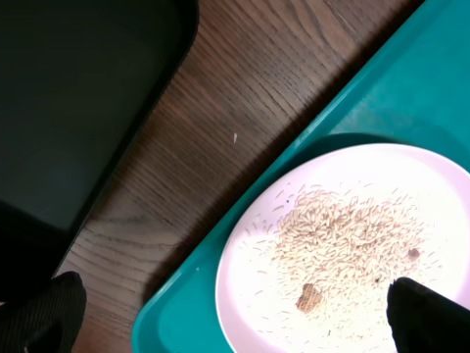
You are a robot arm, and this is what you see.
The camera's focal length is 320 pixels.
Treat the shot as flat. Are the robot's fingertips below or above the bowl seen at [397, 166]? Below
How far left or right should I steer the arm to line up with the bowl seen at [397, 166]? Right 3.8 inches
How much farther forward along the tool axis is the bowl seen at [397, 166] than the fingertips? About 4.2 inches
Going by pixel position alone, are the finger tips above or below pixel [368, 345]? Above
